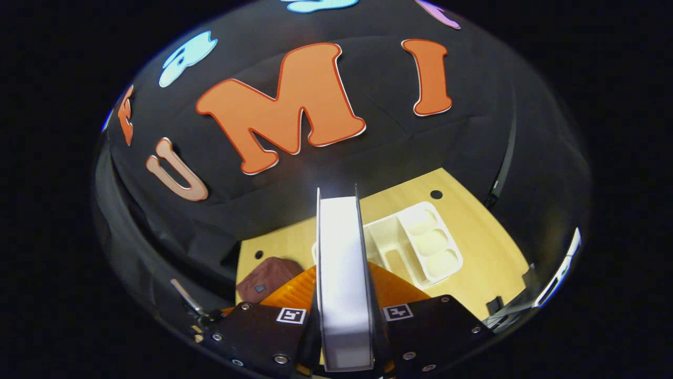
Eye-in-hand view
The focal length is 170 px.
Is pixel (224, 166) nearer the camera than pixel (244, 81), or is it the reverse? pixel (244, 81)
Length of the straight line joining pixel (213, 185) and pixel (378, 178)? 58.8 cm
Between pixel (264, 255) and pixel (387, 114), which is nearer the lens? pixel (387, 114)
